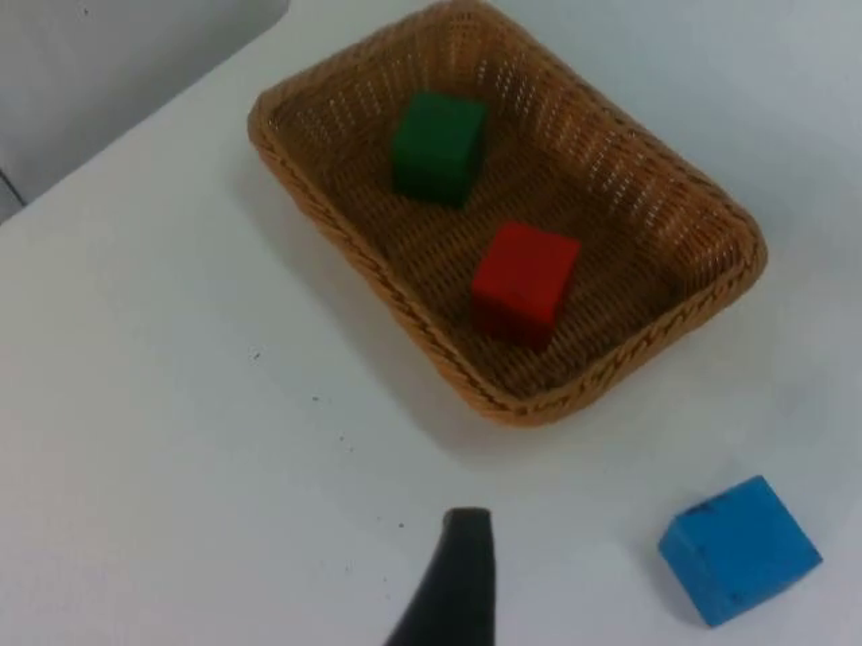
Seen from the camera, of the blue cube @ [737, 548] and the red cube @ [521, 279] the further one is the red cube.
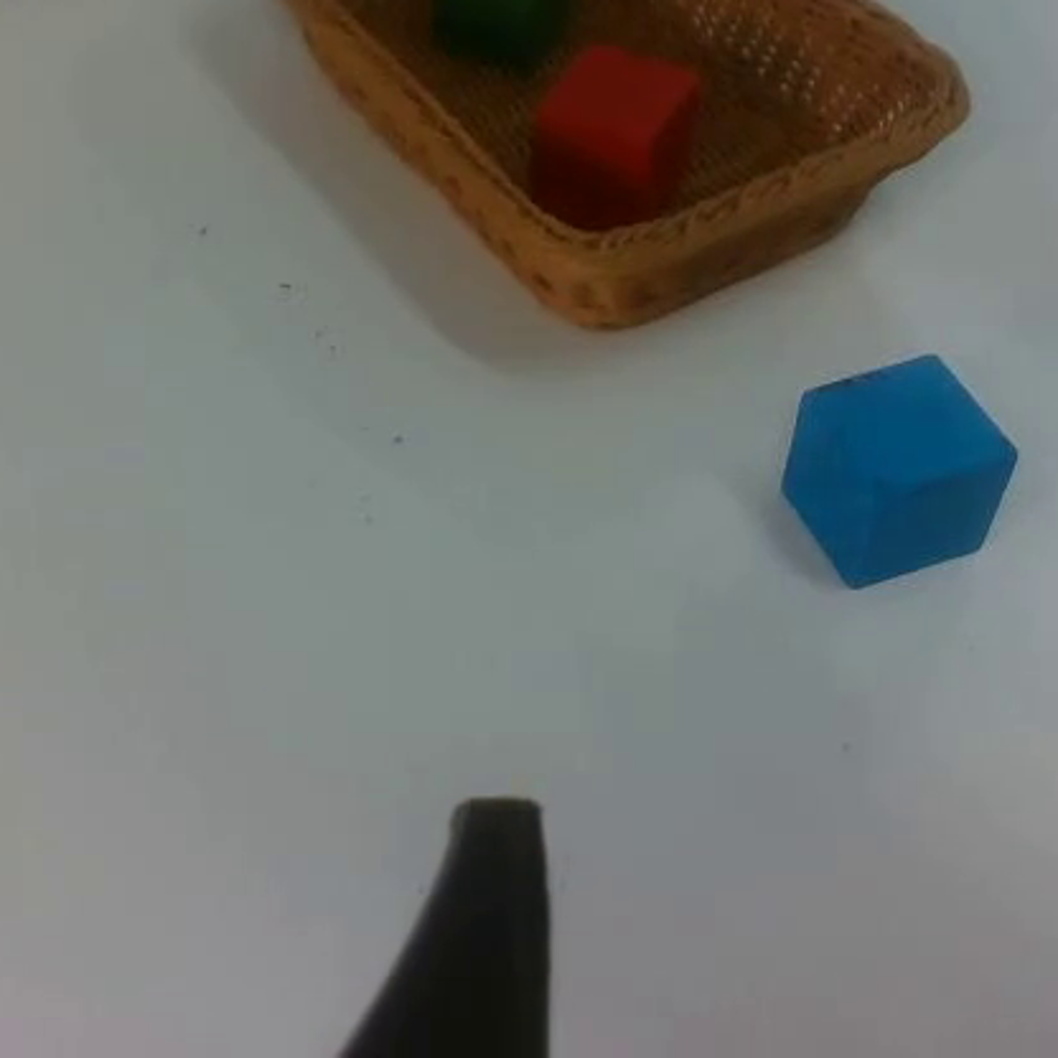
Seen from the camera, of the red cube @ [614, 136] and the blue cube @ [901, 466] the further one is the red cube.
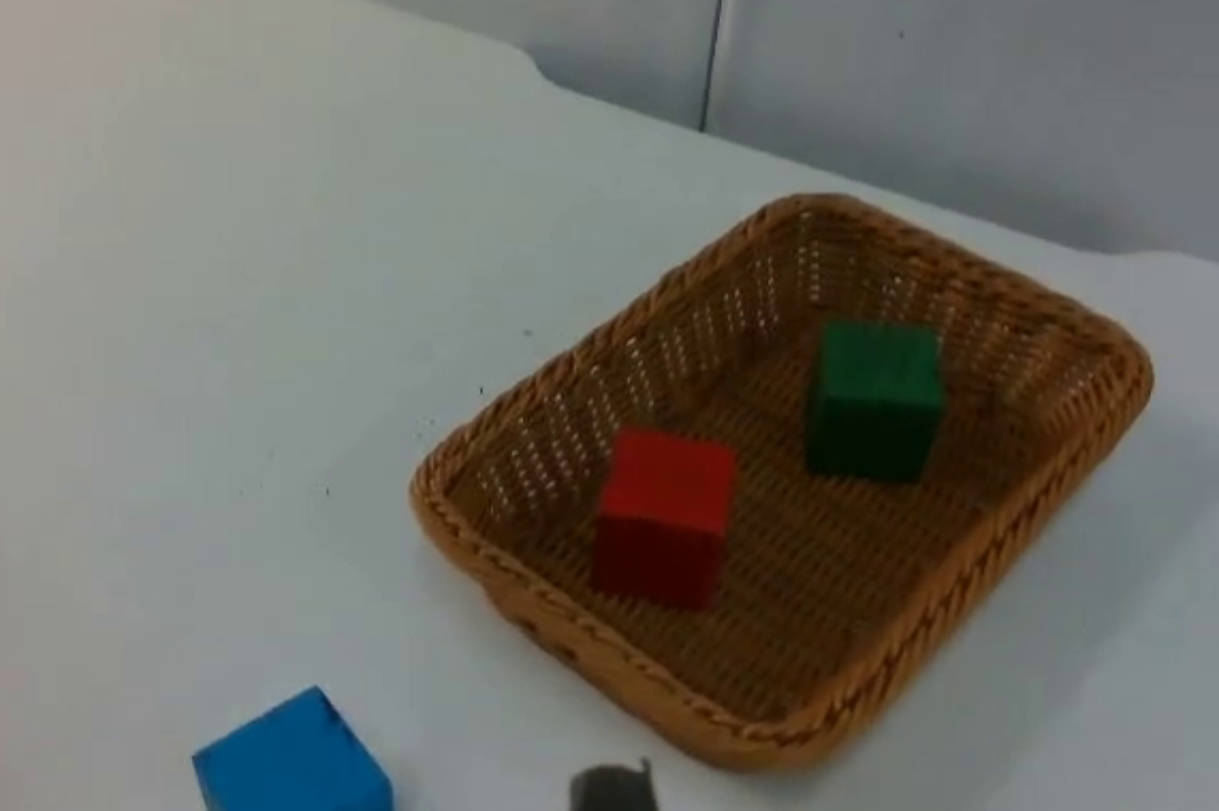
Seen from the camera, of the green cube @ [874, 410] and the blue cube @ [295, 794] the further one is the green cube.
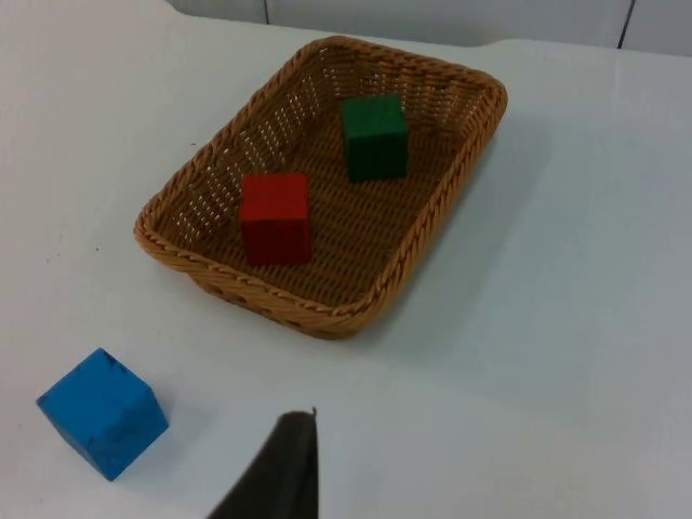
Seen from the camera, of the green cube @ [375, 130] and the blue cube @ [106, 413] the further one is the green cube.
